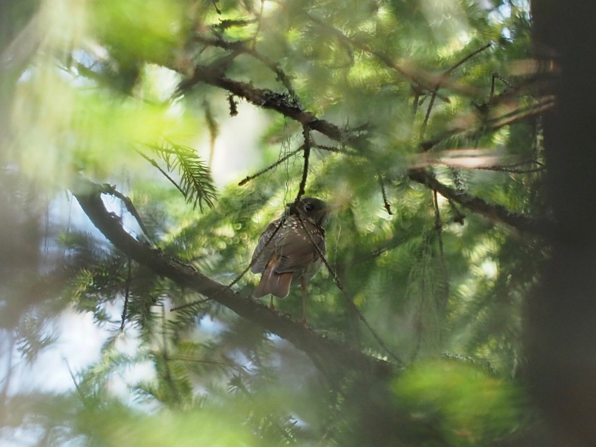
Between the bird and the diagonal branch at 353,140, the one that lies farther from the camera is the bird.
A ruler laid along the thin twig at 441,249 would read about 16.4 cm.
The true width of the bird is 9.6 cm.
The pine sprig at 188,173 is approximately 4.4 cm in width.
